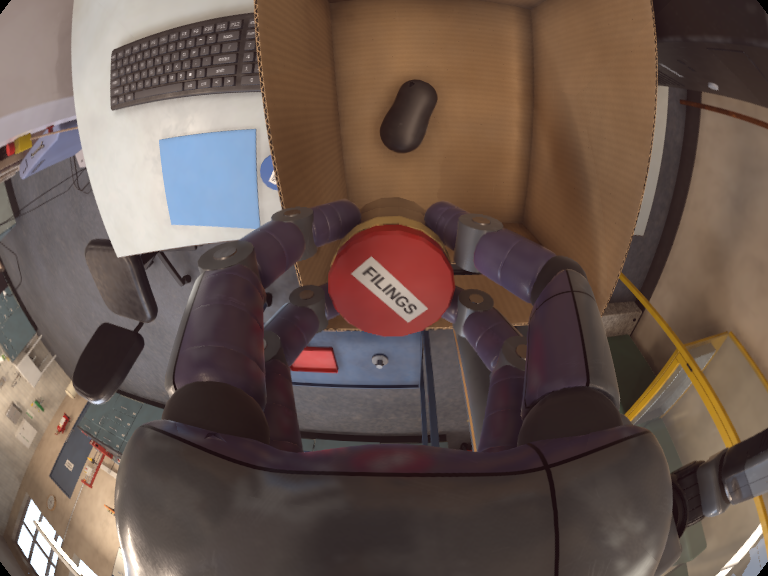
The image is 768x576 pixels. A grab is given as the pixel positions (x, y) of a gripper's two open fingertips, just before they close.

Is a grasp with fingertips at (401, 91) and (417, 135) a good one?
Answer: No

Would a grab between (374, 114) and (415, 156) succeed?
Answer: Yes

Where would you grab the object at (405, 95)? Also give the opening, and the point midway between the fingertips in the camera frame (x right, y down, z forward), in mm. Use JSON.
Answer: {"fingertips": [[383, 105], [434, 129]], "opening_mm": 80, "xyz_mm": [36, -241, 350]}

